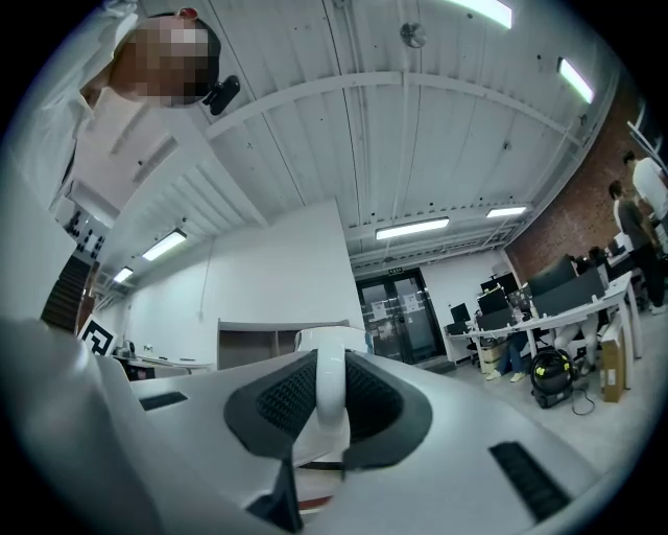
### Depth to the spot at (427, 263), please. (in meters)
4.01 m

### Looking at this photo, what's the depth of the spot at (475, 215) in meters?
2.29 m

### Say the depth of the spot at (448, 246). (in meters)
3.52 m

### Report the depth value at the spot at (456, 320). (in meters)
2.81 m

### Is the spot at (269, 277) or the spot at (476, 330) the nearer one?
The spot at (269, 277)

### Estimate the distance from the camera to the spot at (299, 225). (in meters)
1.87 m

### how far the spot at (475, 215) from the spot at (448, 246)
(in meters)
1.31 m

